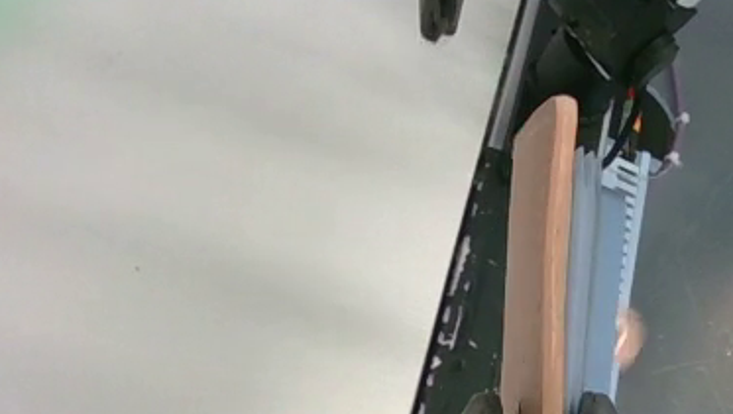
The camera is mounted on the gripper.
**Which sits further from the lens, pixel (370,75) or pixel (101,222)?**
The farther one is pixel (370,75).

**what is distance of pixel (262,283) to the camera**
Roughly 0.526 m from the viewpoint.

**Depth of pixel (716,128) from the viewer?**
Pixel (716,128) sits about 0.691 m away.

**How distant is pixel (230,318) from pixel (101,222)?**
Roughly 0.088 m.

